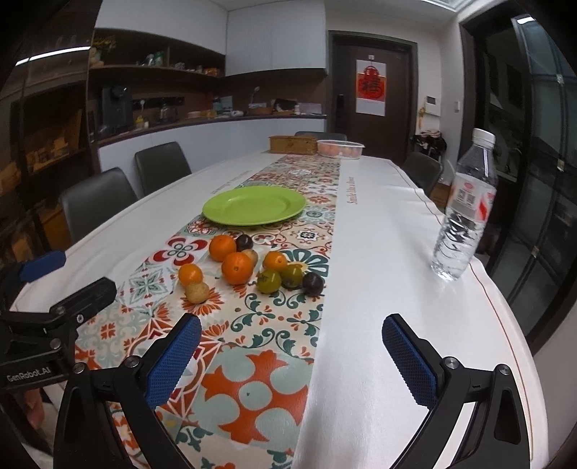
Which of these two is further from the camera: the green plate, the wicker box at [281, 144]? wicker box
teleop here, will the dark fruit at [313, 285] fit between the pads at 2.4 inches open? yes
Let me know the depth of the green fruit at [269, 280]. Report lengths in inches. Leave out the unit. 9.9
